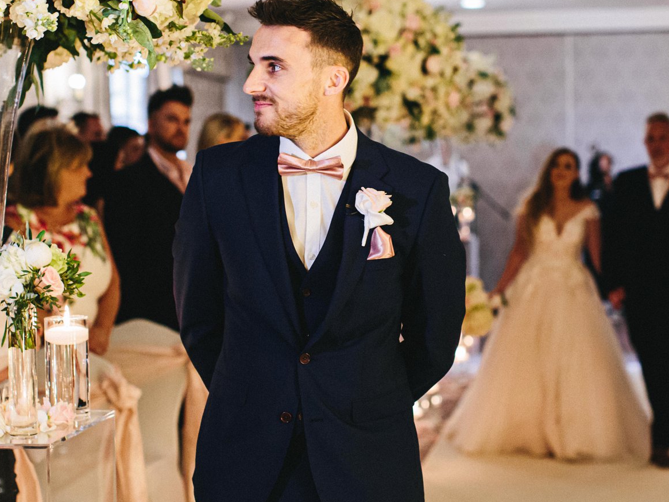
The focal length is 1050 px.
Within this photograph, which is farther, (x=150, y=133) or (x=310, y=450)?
(x=150, y=133)

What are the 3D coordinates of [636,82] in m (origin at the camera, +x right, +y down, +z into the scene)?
(3.45, -1.91, 11.81)

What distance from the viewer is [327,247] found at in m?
2.13

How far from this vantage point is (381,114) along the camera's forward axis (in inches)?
179

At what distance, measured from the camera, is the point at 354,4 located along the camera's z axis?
4628 millimetres

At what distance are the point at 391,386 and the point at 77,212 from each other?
194cm

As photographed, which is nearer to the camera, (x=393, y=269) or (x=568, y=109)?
(x=393, y=269)

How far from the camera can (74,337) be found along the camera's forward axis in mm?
2367

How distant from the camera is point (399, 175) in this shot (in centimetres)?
219

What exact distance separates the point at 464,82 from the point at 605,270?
53.1 inches

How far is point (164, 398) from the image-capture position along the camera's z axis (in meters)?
3.98

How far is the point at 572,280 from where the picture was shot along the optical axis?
19.3 ft

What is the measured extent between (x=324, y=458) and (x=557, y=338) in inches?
153

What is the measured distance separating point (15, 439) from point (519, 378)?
13.2 feet

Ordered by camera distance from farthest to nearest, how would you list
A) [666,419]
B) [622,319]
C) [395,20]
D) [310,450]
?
[622,319]
[666,419]
[395,20]
[310,450]

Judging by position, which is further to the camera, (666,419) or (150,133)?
(666,419)

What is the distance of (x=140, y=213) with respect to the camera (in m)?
4.30

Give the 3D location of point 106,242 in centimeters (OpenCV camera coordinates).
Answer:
(-84, -3, 396)

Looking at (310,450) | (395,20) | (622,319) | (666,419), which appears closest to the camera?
(310,450)

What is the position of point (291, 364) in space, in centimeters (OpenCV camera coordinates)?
(-9, 23, 214)

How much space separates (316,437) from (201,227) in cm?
49

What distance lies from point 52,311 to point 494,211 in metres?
9.51

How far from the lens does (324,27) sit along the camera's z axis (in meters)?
2.11
